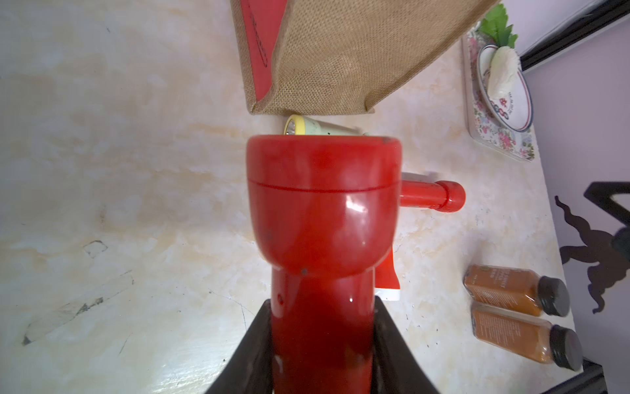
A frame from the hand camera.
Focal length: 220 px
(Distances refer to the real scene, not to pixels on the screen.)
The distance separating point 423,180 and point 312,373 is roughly 13.7 inches.
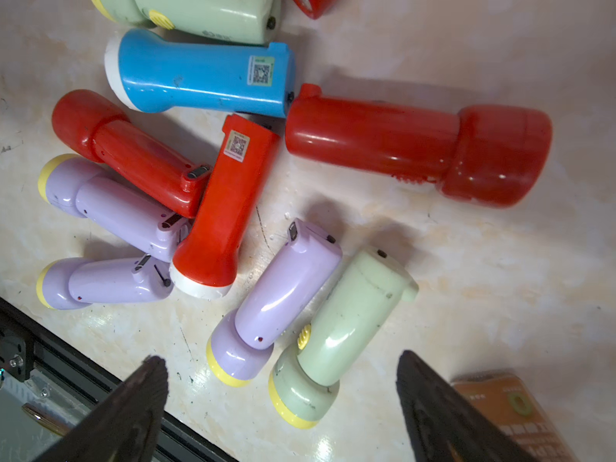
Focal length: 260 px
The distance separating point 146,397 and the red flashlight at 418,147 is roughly 5.8 inches.
